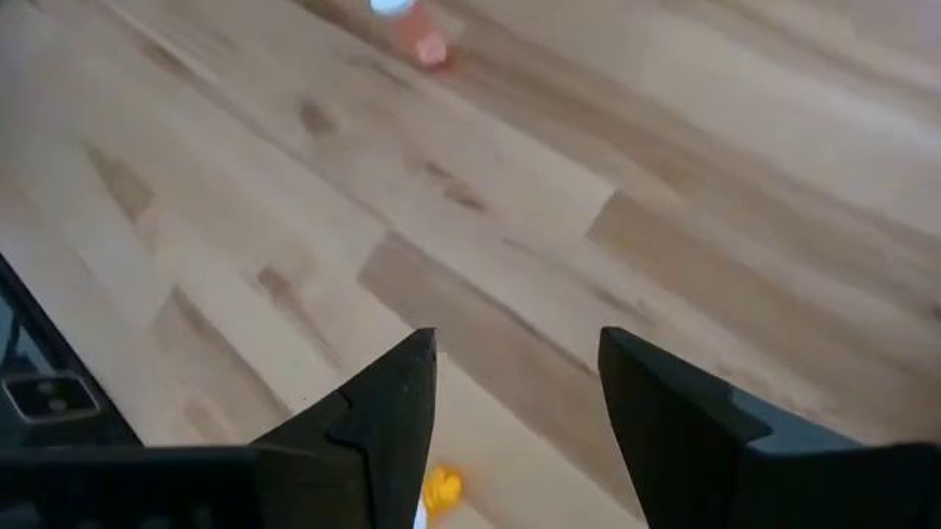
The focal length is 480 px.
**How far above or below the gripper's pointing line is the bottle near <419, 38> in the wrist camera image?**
Up: 0.083 m

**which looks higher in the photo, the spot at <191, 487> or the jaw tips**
The jaw tips

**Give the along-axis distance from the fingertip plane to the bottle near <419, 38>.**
0.227 m

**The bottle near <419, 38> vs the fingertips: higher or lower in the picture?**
Higher

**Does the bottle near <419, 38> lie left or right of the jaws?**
Left

